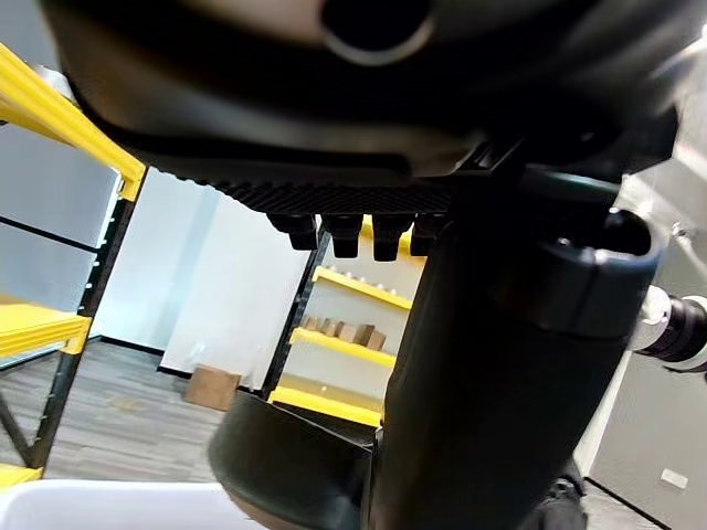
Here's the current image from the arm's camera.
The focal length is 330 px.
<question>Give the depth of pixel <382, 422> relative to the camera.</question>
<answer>10.9 centimeters</answer>
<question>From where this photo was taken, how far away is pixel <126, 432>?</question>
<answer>131.7 centimeters</answer>
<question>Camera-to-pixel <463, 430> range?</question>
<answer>7.4 centimeters</answer>
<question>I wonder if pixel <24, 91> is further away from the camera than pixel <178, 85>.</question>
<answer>yes</answer>
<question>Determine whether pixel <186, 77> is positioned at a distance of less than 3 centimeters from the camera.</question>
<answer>no</answer>
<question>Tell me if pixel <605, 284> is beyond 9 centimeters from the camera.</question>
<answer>no</answer>
